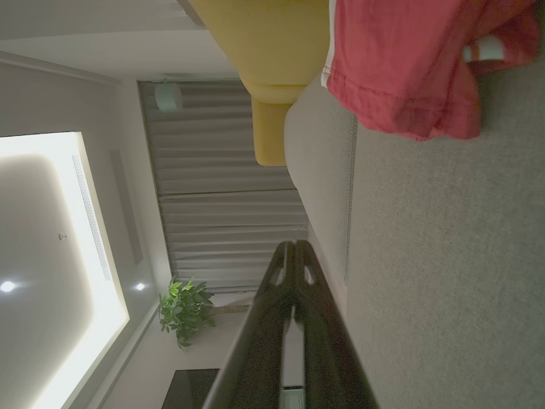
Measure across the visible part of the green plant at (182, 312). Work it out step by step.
Physical size ≈ 60.8 cm
Opposite edges: (161, 314), (210, 311)
Size in pixels = √((210 - 161)² + (314 - 311)²) = 49 px
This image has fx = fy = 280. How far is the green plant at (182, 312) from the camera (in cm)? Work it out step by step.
Depth = focal length · physical size / size in pixels = 280 · 60.8 / 49 = 347.4 cm
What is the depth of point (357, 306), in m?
0.372
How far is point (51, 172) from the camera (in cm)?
228.0
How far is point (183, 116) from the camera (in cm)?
350.3
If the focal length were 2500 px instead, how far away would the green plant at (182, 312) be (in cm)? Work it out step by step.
Depth = focal length · physical size / size in pixels = 2500 · 60.8 / 49 = 3102.0 cm
